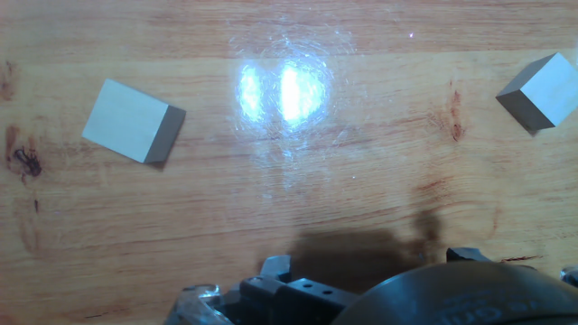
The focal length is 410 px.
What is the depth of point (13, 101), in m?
0.424
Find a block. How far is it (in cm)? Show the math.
Position in the image: (133, 125)
Edge pixels: (94, 107), (174, 141)
Apparent span = √((174 − 94)² + (141 − 107)²) = 87 px
Real span ≈ 8.0 cm
Distance = focal length × real span ÷ apparent span = 410 × 8.0 ÷ 87 = 37.7 cm
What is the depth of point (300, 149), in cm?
42.5
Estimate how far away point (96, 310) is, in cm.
42.9
